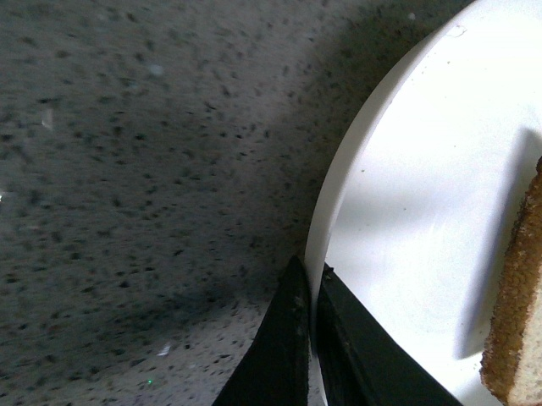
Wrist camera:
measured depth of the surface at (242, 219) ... 9.9 centimetres
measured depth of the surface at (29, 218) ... 7.2 centimetres
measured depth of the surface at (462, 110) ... 11.9 centimetres
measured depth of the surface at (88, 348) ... 8.5 centimetres
